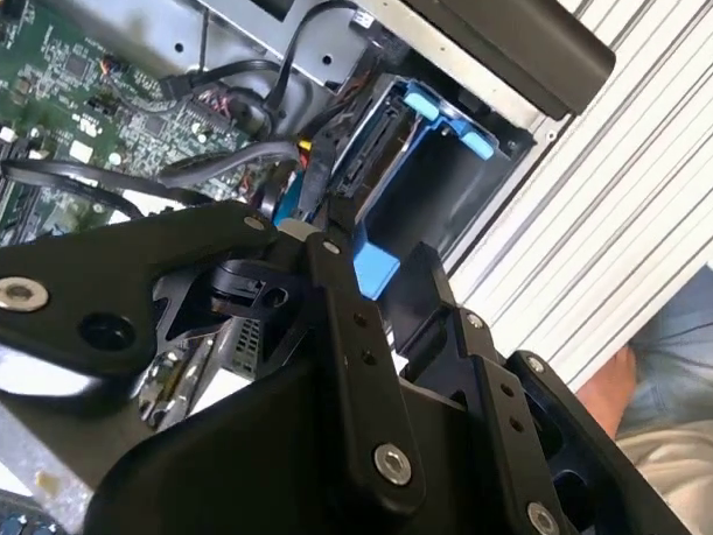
Find the distance between point x=212, y=277 and the camera. A rough figure will do.
10cm

If I'm looking through this camera, how far away is point x=426, y=190? A rough figure will do.
29cm

Camera-to-disk at x=374, y=147 range? A rough figure will do.
22cm

Is distance camera to point x=292, y=128 smaller than 80cm? (Y/N)
Y

